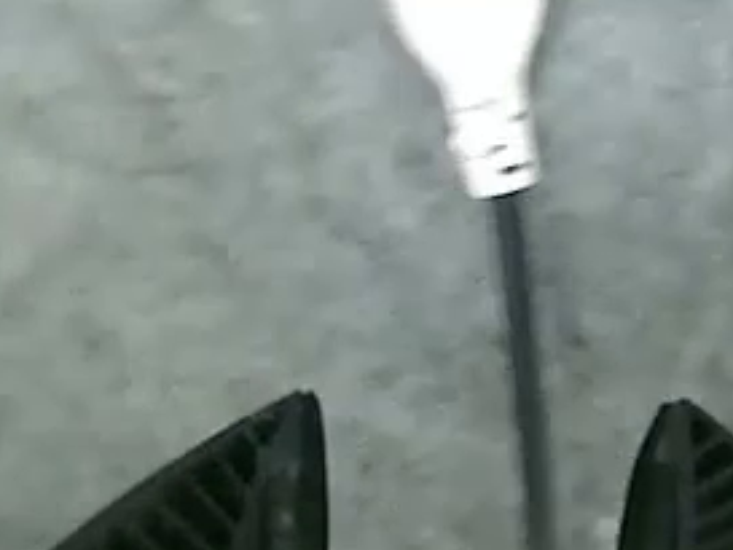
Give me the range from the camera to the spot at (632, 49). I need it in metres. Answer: It's 0.175 m away.
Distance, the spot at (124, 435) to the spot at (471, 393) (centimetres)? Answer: I'd say 5.7 cm.
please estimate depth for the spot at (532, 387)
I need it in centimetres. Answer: Roughly 19.9 cm from the viewpoint.
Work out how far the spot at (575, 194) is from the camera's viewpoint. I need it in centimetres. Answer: The camera is 18.5 cm from the spot at (575, 194).
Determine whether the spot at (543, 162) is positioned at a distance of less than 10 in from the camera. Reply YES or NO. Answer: YES
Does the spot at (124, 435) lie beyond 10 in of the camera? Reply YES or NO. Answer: NO
